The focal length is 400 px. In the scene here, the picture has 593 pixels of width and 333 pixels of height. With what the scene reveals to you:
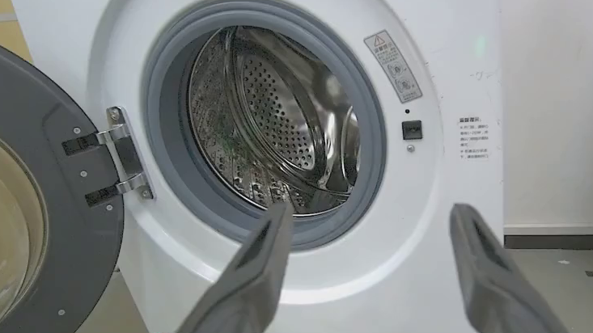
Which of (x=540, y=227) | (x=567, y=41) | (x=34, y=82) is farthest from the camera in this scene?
(x=540, y=227)

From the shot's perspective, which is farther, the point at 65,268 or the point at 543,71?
the point at 543,71

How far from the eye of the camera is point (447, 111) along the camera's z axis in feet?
1.325

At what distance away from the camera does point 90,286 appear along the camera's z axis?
0.595m

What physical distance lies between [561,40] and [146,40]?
0.768 metres

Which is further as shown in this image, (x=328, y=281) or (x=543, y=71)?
(x=543, y=71)

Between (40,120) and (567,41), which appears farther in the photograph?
(567,41)

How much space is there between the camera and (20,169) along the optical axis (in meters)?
0.521

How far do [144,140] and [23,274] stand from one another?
22.0 centimetres

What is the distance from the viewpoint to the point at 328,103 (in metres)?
0.881

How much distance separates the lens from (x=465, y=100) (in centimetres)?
39.2

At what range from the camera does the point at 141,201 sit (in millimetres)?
650

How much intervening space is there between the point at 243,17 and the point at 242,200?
0.967 feet

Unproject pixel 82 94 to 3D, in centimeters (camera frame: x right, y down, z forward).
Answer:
(-28.5, -9.7, 59.6)

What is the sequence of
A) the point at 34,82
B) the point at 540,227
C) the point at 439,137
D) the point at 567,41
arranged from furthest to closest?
the point at 540,227
the point at 567,41
the point at 34,82
the point at 439,137

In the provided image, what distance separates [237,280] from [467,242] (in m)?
0.054

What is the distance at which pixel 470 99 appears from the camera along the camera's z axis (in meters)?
0.390

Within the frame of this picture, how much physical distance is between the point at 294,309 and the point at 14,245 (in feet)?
1.151

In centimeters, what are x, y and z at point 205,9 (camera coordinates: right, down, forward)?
(-10.3, -18.4, 50.2)

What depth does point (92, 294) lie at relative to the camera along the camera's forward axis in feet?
1.968

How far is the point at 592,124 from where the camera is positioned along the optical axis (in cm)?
77.7

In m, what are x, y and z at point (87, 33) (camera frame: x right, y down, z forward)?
(-0.262, -0.169, 0.563)

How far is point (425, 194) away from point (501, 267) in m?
0.402
